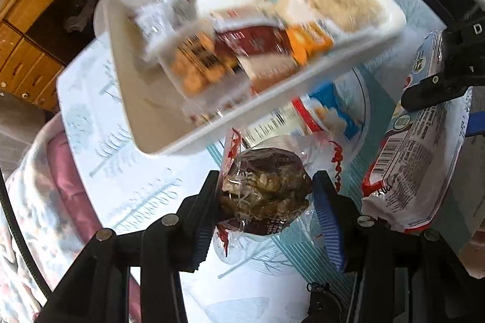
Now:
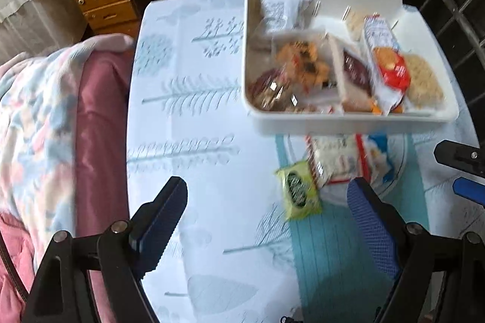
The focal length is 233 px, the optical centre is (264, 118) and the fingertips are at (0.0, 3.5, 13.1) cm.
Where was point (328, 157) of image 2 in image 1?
[268, 144]
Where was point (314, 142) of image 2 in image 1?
[246, 135]
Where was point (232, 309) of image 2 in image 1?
[256, 322]
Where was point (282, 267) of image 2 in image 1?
[279, 270]
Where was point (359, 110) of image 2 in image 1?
[279, 78]
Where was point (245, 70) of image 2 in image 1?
[128, 118]
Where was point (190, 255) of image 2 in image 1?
[194, 290]
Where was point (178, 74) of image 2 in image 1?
[103, 135]
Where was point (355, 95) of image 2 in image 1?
[266, 64]
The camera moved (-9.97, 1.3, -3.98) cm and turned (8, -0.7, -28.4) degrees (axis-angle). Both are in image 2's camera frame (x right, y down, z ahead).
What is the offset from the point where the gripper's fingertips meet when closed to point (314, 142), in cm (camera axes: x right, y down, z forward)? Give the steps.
In image 1: (246, 135)
Lens distortion: small
Corrected for the turn = (246, 135) rotated by (-8, 0.7, 28.4) degrees = (234, 157)
Parallax in x = 234 - 314 = -80 px
Pixels from centre = 234 - 264 = -30 px
Depth = (focal length · move right - pixels from centre · move ahead) / parallax = (233 · (-9.97) - (-30) · (-3.98)) / (-80) = (-2323.01 - 119.4) / (-80) = -2442.41 / (-80) = 30.5 cm
Right of the camera = (x - centre x) · depth / focal length = (314 - 264) · 30.5 / 233 = 6.5 cm
Down from the camera = (y - centre y) · depth / focal length = (142 - 118) · 30.5 / 233 = 3.1 cm
From the fingertips = (right, down, depth) - fingertips = (6.5, 3.1, 30.5) - (0.0, 3.5, 13.1) = (6.5, -0.4, 17.4) cm
Between the fingers? no
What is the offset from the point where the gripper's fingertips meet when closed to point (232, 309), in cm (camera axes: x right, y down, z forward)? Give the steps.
In image 1: (256, 322)
Lens distortion: too large to triangulate
Estimated depth ≈ 22.0 cm
Right of the camera ≈ -4.1 cm
Down from the camera ≈ 24.4 cm
From the fingertips = (right, down, depth) - fingertips = (-4.1, 24.4, 22.0) - (0.0, 3.5, 13.1) = (-4.1, 20.9, 8.9) cm
Between the fingers? no
